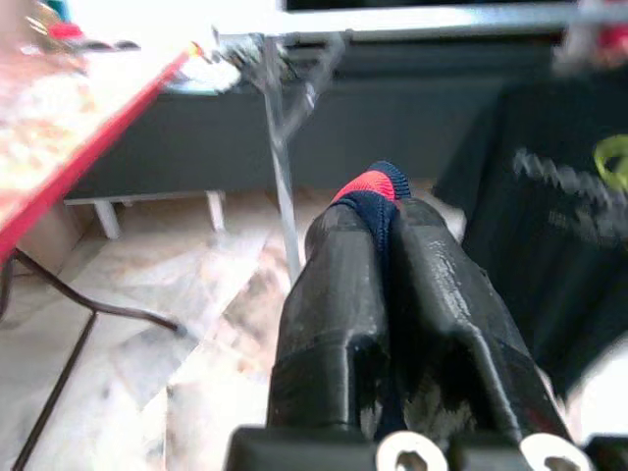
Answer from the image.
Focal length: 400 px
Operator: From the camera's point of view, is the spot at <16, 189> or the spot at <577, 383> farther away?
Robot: The spot at <577, 383> is farther.
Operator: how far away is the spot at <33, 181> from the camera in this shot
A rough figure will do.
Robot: Somewhere near 30 cm.
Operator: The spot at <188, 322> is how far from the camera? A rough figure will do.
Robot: Around 115 cm.
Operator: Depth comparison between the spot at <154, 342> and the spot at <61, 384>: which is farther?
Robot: The spot at <154, 342>, I'd say.
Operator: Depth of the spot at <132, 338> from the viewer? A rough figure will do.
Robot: The depth is 109 cm.
